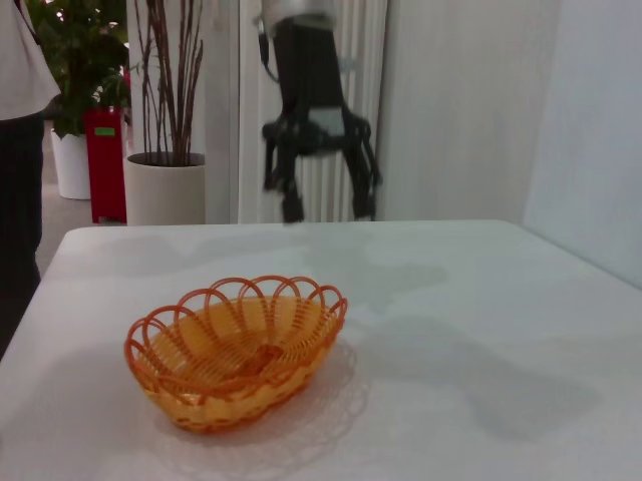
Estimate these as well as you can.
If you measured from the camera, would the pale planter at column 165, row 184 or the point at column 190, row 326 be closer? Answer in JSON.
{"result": "point at column 190, row 326"}
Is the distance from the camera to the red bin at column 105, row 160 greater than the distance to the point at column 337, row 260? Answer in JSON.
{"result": true}
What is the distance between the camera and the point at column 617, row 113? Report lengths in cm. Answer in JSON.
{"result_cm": 67.9}
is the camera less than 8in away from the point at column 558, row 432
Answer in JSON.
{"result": false}
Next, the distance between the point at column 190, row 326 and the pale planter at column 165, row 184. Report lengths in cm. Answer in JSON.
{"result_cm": 187.0}
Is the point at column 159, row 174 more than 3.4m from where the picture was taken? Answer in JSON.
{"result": false}
